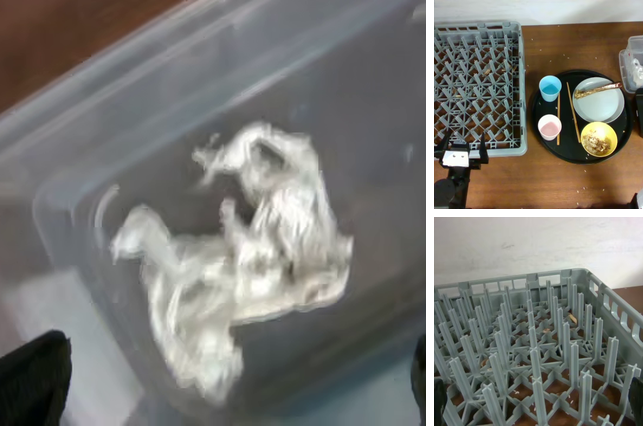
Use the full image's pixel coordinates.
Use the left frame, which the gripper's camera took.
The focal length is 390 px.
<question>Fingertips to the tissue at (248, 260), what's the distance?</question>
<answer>4.7 inches</answer>
